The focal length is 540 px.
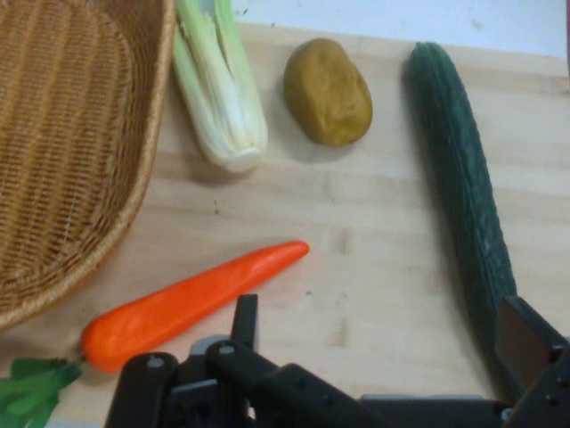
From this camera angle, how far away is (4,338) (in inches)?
15.51

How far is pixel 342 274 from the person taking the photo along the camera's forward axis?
16.70 inches

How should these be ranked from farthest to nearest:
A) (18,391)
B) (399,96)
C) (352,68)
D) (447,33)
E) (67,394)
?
(447,33) → (399,96) → (352,68) → (67,394) → (18,391)

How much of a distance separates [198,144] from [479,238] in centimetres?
23.8

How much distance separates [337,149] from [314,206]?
57 mm

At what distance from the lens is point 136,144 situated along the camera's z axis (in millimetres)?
439

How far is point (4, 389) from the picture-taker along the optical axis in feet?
1.102

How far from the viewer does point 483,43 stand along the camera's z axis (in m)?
0.523

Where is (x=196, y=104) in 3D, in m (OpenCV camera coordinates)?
(-0.071, -0.087, 0.432)

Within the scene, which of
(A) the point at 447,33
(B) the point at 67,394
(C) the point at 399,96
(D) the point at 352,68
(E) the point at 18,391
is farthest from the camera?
(A) the point at 447,33

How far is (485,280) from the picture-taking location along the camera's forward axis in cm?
40.0

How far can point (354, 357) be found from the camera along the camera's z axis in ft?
1.321

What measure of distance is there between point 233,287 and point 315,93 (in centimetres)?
16.4

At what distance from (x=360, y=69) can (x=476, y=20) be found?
141 millimetres

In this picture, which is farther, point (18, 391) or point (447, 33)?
point (447, 33)

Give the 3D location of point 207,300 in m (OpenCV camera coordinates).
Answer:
(-0.057, 0.063, 0.389)

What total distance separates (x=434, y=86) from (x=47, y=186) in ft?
1.057

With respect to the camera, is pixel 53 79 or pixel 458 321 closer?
pixel 458 321

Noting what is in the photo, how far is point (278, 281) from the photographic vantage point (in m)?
0.420

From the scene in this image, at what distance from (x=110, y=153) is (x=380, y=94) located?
0.238 meters

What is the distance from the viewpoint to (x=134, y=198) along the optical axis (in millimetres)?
359

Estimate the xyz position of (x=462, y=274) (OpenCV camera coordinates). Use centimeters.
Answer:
(13.7, 4.7, 41.9)

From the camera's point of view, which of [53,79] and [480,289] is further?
[53,79]
